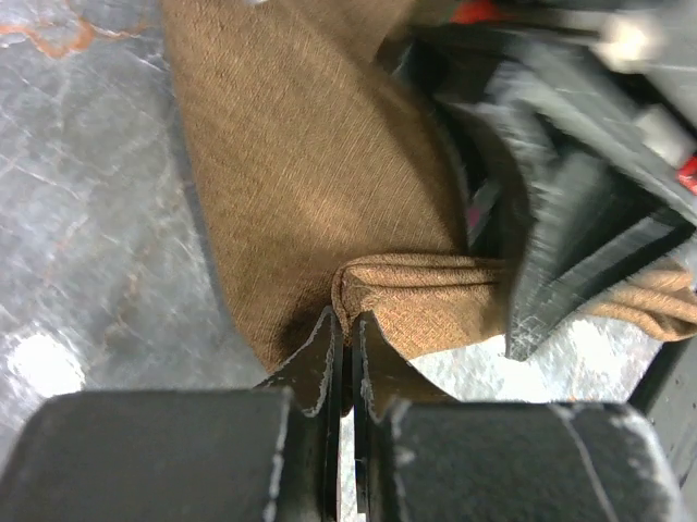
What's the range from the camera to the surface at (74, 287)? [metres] 0.127
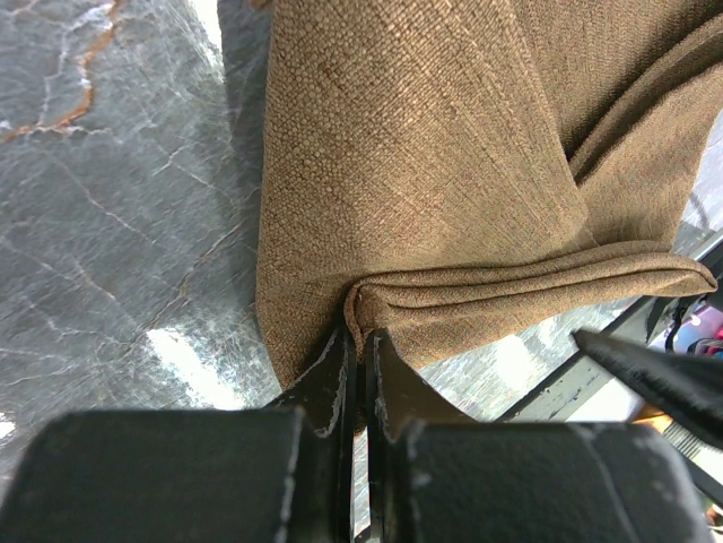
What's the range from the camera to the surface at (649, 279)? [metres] 0.206
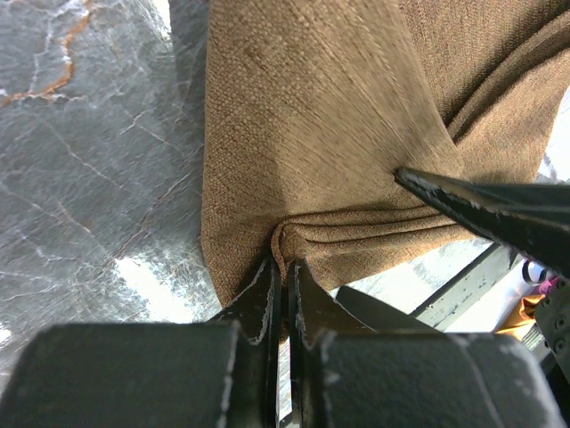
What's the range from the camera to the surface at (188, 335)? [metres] 0.034
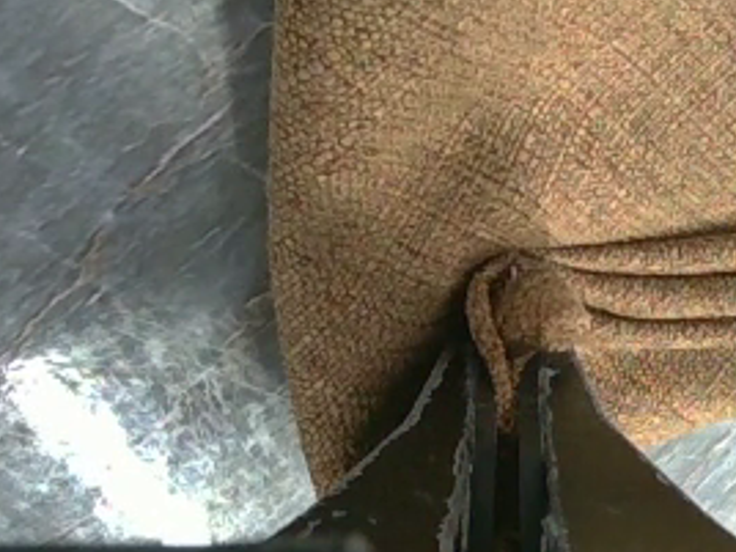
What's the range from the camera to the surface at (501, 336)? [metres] 0.137
